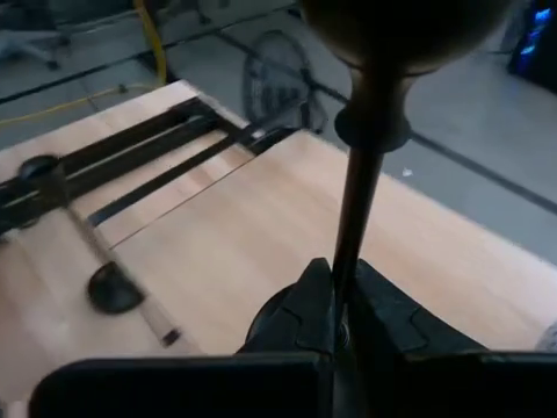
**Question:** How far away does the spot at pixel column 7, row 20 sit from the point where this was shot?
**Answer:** The depth is 266 centimetres.

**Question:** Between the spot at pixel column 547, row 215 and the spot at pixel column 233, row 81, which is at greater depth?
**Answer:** the spot at pixel column 233, row 81

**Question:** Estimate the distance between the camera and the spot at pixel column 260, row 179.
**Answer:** 31 centimetres from the camera.

